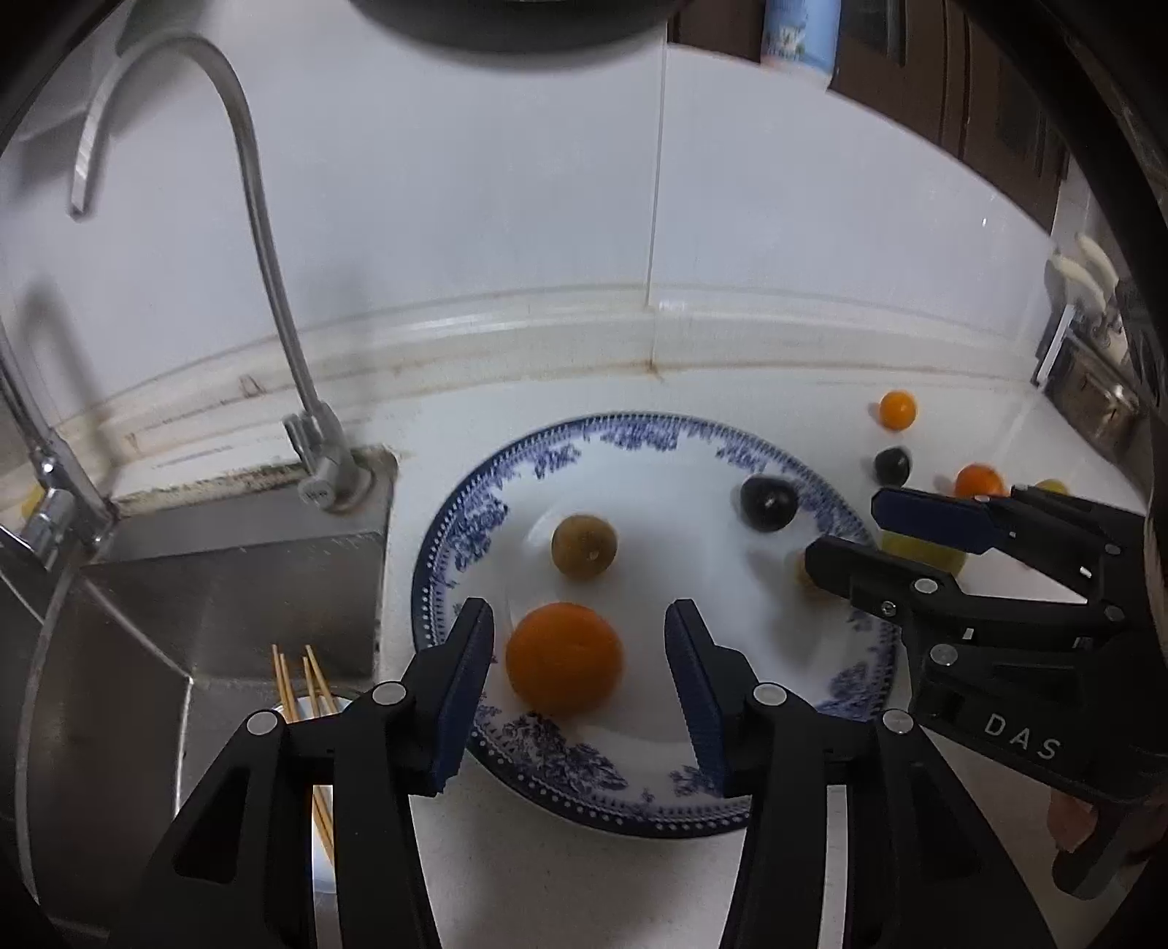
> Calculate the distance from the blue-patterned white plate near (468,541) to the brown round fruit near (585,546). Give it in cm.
That's roughly 5.5 cm.
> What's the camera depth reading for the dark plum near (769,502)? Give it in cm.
It's roughly 20.1 cm from the lens.
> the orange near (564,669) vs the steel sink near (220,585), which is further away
The steel sink lies farther out.
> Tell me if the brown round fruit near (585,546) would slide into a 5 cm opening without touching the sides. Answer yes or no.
Yes.
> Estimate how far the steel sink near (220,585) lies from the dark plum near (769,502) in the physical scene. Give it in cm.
About 31.1 cm.
